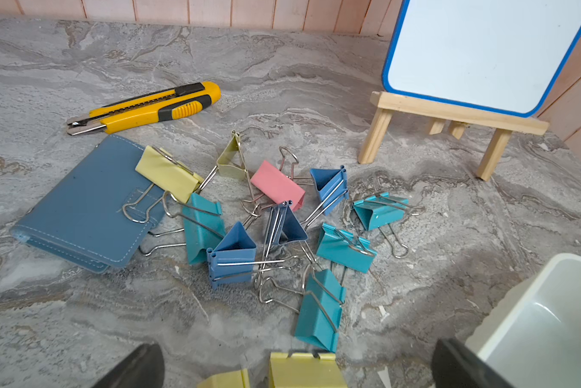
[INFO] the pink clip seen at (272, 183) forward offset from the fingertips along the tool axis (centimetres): 18
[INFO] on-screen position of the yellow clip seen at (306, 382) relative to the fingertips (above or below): below
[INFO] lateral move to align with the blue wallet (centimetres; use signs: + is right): -16
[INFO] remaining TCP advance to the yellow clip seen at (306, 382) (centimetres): 5
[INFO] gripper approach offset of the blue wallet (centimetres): 11
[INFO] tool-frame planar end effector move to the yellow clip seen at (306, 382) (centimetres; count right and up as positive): (+1, -11)
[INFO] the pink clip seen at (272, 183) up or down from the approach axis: down
